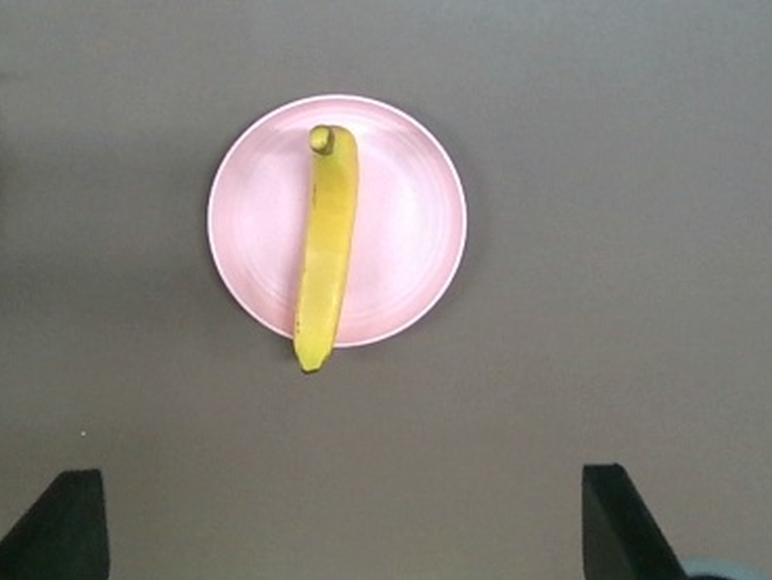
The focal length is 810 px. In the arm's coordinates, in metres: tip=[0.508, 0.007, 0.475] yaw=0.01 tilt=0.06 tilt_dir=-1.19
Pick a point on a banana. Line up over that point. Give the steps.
Banana: pixel (335, 168)
Spot straight below the gripper: (365, 163)
Error right in the picture ≈ -0.021 m
Error up in the picture ≈ 0.003 m
Picture right, in the arm's axes = (cos(yaw), sin(yaw)) = (cos(0.01), sin(0.01)) = (1.000, 0.010)
Picture up, in the arm's axes = (-sin(yaw), cos(yaw)) = (-0.010, 1.000)
Move = error right · picture right + error up · picture up = -0.021 · (1.000, 0.010) + 0.003 · (-0.010, 1.000) = (-0.021, 0.003) m
New position = tip + move = (0.508, 0.007) + (-0.021, 0.003) = (0.487, 0.010) m
Distance to move = √((-0.021)² + 0.003²) = 0.021 m
Already lined up (within 0.02 m)? 0.021 ≥ 0.02, so no
